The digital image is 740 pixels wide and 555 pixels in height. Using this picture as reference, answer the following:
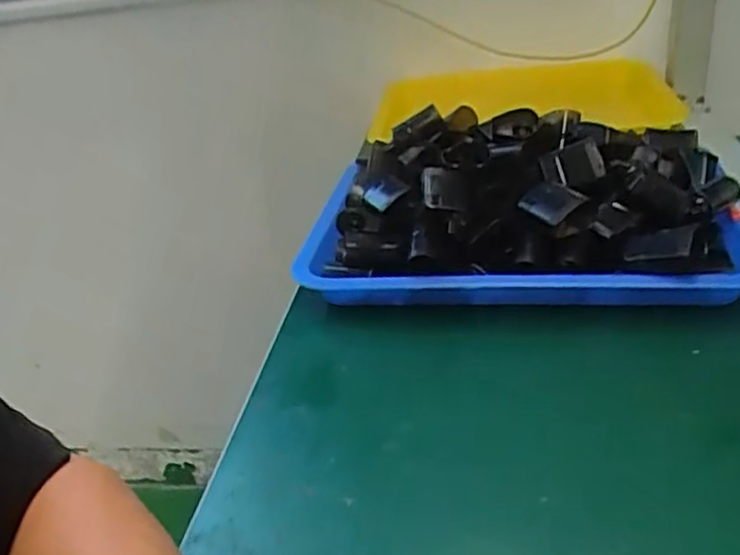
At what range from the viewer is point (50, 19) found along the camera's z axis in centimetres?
109.7

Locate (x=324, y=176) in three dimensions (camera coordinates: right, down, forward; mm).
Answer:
(-84, -184, 1289)

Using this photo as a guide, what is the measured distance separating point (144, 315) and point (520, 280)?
106.1 cm

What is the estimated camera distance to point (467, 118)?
629 millimetres

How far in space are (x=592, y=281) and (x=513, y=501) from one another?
0.172 m

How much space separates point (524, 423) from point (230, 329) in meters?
0.986

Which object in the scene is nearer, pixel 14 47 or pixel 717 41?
pixel 717 41

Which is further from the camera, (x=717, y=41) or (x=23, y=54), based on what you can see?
(x=23, y=54)

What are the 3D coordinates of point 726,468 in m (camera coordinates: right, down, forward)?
(0.175, 0.094, 0.353)

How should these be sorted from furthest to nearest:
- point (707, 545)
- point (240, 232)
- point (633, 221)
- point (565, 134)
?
point (240, 232) → point (565, 134) → point (633, 221) → point (707, 545)

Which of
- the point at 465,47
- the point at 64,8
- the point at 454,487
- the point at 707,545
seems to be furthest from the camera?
the point at 64,8

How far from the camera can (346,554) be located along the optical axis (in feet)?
1.123

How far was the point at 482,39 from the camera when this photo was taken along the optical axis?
2.678 feet

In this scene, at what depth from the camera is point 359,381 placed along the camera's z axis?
0.454 metres

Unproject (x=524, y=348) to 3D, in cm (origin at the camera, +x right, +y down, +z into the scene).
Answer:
(10.0, 4.6, 46.0)

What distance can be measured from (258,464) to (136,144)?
88.3 cm

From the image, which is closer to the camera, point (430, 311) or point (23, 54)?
point (430, 311)

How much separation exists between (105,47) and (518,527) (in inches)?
38.71

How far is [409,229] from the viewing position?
1.743 ft

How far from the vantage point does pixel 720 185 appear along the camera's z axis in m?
0.531

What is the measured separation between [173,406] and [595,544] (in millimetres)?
1235

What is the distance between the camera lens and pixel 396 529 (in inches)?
13.90

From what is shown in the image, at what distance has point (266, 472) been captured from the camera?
38.7 centimetres
